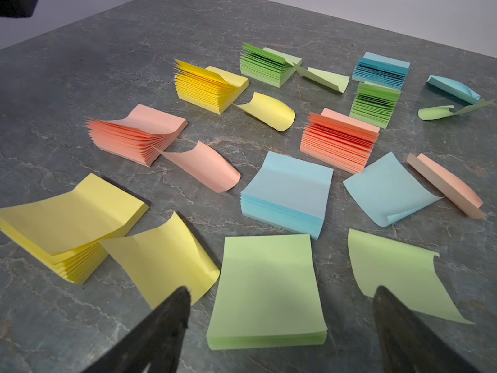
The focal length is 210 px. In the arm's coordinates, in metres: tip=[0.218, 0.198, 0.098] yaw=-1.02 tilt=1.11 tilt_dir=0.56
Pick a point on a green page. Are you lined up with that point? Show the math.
Green page: at (395, 270)
Spot straight below the gripper: (281, 319)
Error right in the picture ~ 0.097 m
Error up in the picture ~ 0.034 m
Picture right, in the arm's axes = (cos(yaw), sin(yaw)) = (cos(-1.02), sin(-1.02)) = (0.523, -0.852)
Picture up, in the arm's axes = (-sin(yaw), cos(yaw)) = (0.852, 0.523)
Move = error right * picture right + error up * picture up = 0.097 * (0.523, -0.852) + 0.034 * (0.852, 0.523) = (0.080, -0.065) m
New position = tip + move = (0.218, 0.198) + (0.080, -0.065) = (0.298, 0.133) m
Length of the move = sqrt(0.080**2 + (-0.065)**2) = 0.103 m
Lined up (within 0.02 m)? 0.103 >= 0.02, so no
